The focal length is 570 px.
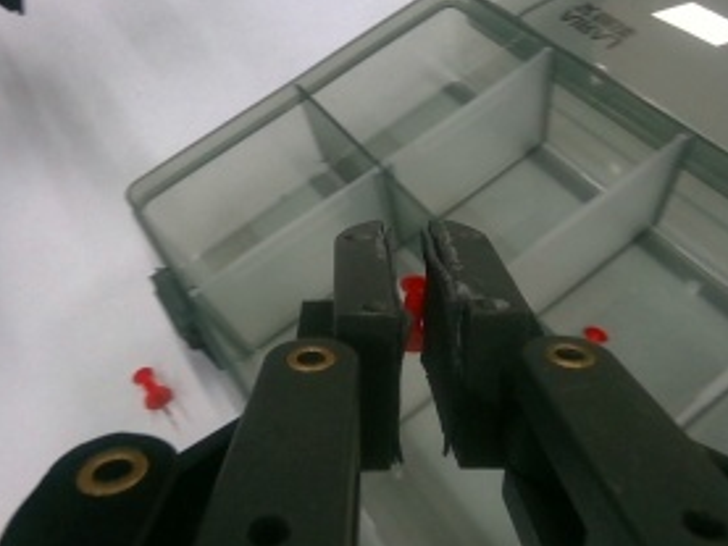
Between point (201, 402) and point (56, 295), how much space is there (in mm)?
80

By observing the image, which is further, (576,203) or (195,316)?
(576,203)

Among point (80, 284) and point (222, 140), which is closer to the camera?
point (222, 140)

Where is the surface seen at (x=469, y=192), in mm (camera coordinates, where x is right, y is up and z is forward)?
(36, 28, 198)

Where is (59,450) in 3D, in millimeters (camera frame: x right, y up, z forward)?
(-99, -58, 184)

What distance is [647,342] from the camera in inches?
6.40

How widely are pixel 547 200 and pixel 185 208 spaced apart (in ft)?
0.397

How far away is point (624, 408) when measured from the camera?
0.061 meters

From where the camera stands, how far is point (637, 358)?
16.1 centimetres

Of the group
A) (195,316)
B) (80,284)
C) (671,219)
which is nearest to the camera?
(195,316)

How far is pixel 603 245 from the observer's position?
0.165 metres

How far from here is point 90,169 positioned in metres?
0.247

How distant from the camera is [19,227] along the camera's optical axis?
238 millimetres

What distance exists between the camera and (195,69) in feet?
0.870

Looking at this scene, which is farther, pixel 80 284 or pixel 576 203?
pixel 80 284

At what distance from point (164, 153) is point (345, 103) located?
8.8cm

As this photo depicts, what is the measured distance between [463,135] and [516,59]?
0.125 ft

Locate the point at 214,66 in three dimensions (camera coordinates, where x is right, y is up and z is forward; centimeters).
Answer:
(-6.9, 9.5, 26.3)

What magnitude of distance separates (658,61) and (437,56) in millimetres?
82

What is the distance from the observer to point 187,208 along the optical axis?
0.190 meters

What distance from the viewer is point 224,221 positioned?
0.674 feet

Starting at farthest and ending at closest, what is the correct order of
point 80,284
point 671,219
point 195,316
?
point 80,284
point 671,219
point 195,316

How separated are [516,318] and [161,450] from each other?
0.046 metres
